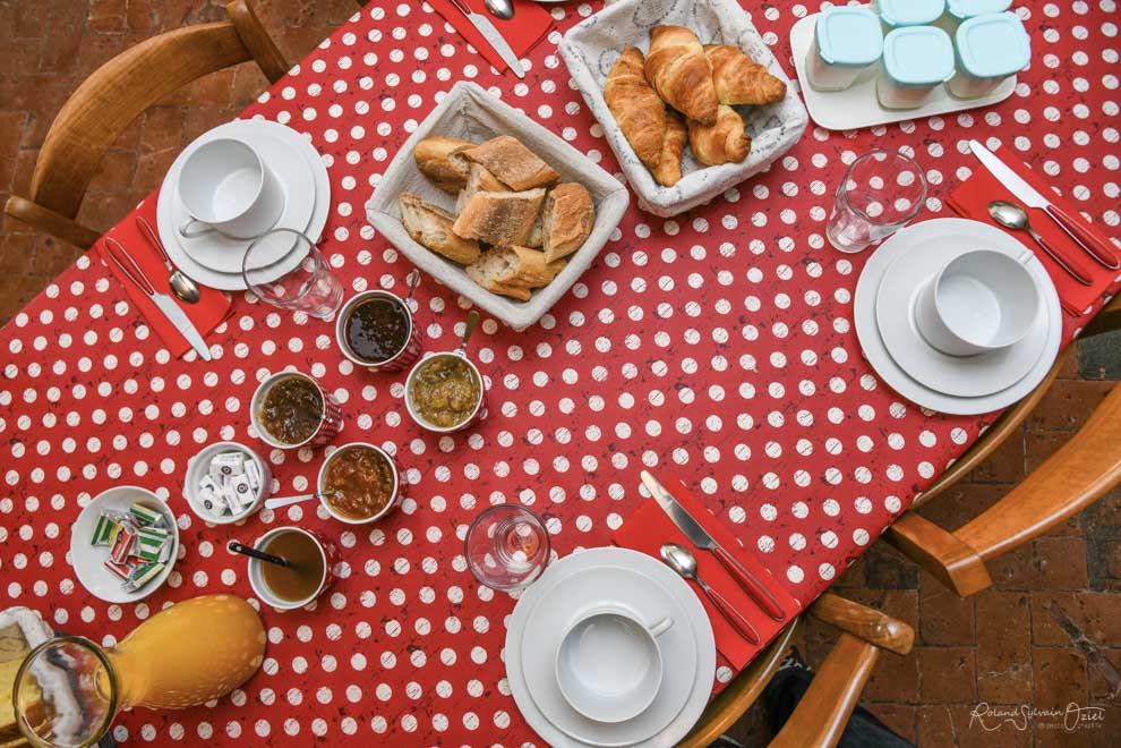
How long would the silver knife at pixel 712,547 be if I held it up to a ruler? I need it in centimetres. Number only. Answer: 23.8
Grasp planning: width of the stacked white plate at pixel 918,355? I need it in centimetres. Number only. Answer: 24.3
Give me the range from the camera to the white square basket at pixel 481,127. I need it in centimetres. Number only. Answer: 119.9
